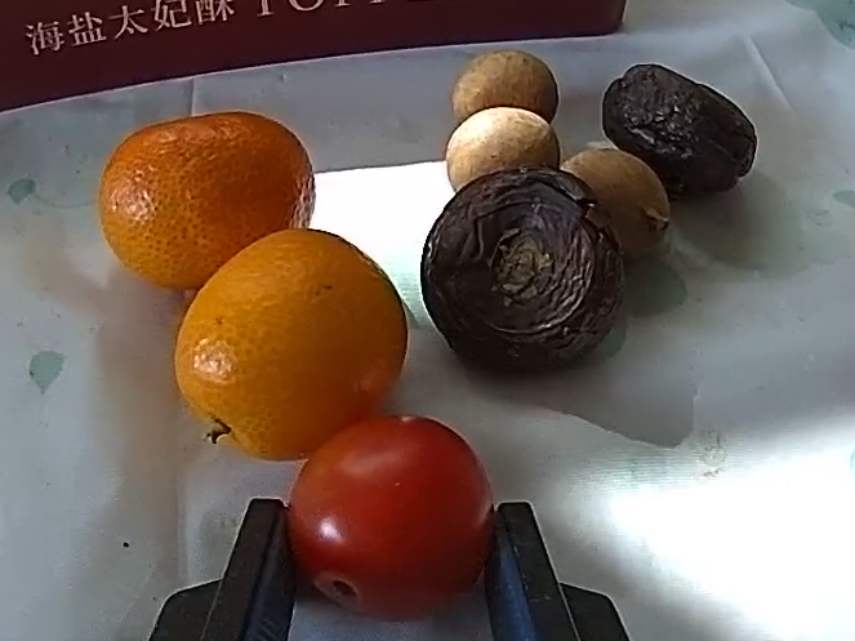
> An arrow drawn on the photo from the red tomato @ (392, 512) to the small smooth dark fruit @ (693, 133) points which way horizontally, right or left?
right
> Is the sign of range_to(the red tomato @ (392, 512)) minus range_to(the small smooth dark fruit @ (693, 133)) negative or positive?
negative
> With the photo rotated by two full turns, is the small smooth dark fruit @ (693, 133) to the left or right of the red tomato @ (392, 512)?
right
